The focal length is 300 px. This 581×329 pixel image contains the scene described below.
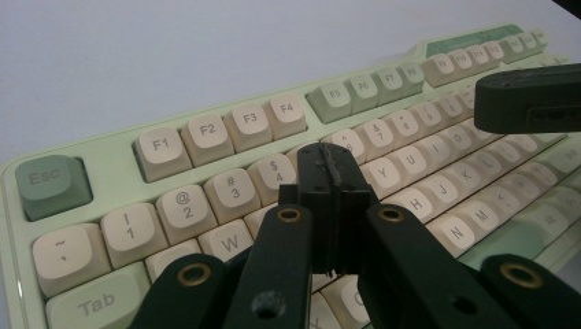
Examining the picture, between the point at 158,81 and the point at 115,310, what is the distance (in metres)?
0.135

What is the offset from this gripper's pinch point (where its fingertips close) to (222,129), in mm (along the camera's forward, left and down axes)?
(9, 38, -21)

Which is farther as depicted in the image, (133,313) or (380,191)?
(380,191)

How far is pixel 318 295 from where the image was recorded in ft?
0.337

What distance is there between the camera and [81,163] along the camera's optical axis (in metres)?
0.112

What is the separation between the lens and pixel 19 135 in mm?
144

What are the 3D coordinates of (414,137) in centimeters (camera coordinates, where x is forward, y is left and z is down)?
(15.2, -6.4, -1.3)

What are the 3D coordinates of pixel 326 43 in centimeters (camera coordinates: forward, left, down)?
(23.7, -3.0, -9.7)

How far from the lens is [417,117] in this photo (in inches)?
6.16

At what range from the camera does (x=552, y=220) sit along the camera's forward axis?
144mm

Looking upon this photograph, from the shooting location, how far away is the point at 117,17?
0.668 ft

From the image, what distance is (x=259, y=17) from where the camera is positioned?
0.237 meters

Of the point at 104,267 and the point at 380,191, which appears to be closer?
the point at 104,267

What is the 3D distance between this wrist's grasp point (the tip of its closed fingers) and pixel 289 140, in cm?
3.2

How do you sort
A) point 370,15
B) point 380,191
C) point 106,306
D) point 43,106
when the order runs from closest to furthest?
1. point 106,306
2. point 380,191
3. point 43,106
4. point 370,15

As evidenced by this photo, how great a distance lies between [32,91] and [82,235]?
0.117 m

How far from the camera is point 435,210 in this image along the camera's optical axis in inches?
5.22

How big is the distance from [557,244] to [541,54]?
166 mm

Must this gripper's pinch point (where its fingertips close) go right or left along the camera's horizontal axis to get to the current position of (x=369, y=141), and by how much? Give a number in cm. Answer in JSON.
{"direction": "right", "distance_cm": 2.7}

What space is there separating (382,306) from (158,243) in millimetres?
74

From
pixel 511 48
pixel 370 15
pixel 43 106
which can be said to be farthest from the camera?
pixel 370 15

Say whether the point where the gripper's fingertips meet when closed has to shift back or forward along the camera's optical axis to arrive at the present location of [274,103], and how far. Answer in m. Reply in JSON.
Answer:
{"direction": "forward", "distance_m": 0.022}

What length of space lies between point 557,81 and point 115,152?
175 mm

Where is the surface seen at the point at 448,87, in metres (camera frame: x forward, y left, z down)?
(0.185, -0.100, -0.048)

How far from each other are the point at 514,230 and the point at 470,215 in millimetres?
25

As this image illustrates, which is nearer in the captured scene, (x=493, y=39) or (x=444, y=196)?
(x=444, y=196)

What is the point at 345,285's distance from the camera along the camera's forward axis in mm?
106
